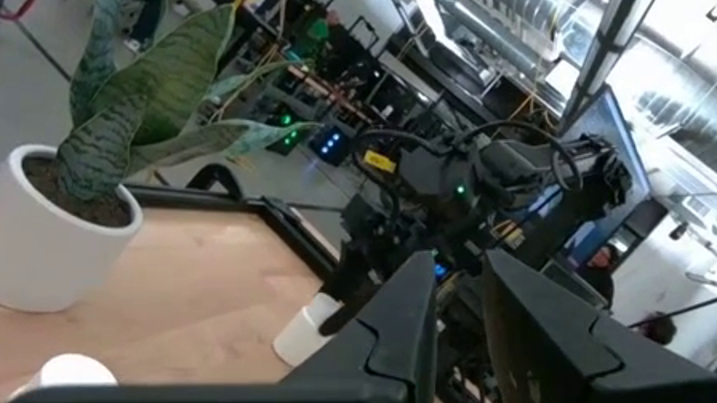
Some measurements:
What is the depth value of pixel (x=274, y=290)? The camera is 66.6 centimetres from pixel (x=274, y=290).
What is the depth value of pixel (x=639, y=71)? The camera is 357.4 centimetres from pixel (x=639, y=71).
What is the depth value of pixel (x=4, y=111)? The camera is 233.2 centimetres from pixel (x=4, y=111).
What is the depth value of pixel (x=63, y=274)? The camera is 36.6 centimetres from pixel (x=63, y=274).
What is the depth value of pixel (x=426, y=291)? The camera is 8.4 centimetres from pixel (x=426, y=291).
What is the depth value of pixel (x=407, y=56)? The camera is 455.1 centimetres from pixel (x=407, y=56).
